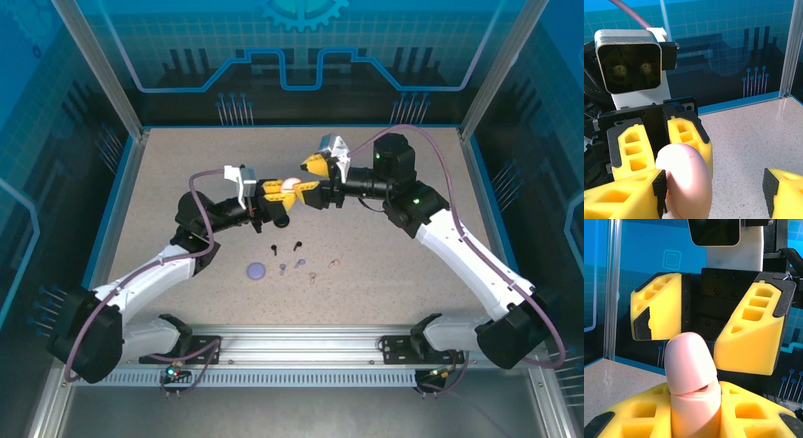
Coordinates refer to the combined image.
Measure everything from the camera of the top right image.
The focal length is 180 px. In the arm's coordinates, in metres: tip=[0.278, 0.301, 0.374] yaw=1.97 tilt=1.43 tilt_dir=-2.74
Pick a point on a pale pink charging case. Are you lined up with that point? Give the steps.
Pale pink charging case: pixel (687, 182)
Where the gripper would land if it went straight down: (715, 178)
Offset right in the image ≈ -0.015 m
Offset up in the image ≈ -0.004 m
Image right, in the arm's axes = (cos(yaw), sin(yaw)) = (cos(1.97), sin(1.97)) = (-0.389, 0.921)
Image up, in the arm's axes = (-sin(yaw), cos(yaw)) = (-0.921, -0.389)
Move = offset right × image right + offset up × image up = -0.015 × (-0.389, 0.921) + (-0.004) × (-0.921, -0.389) = (0.010, -0.012) m
New position = tip + move = (0.278, 0.301) + (0.010, -0.012) = (0.288, 0.289) m
Length of the move = √(0.010² + (-0.012)²) = 0.016 m
Lined up (within 0.02 m)? 0.016 < 0.02, so yes
